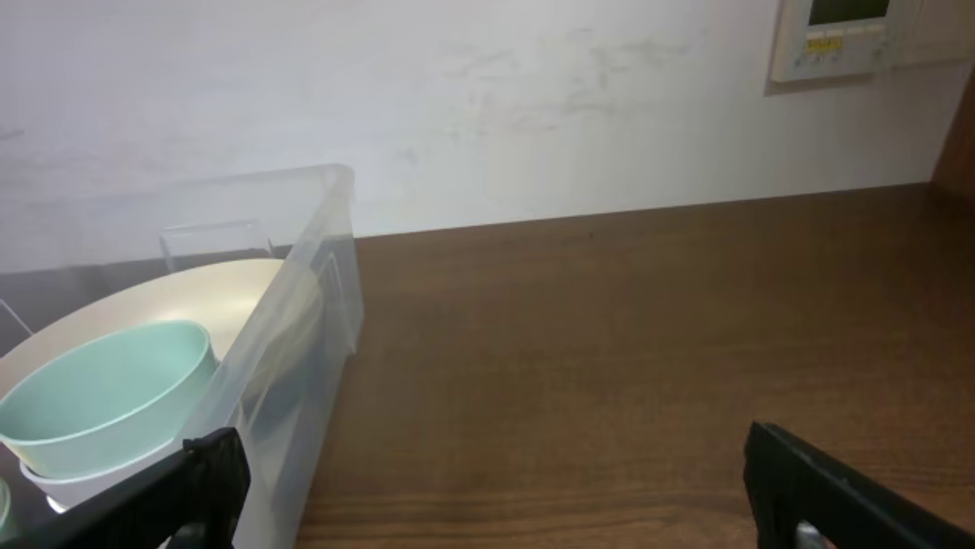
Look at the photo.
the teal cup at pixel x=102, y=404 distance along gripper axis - 11 cm
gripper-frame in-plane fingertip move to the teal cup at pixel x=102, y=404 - 17 cm to the left, then 8 cm down
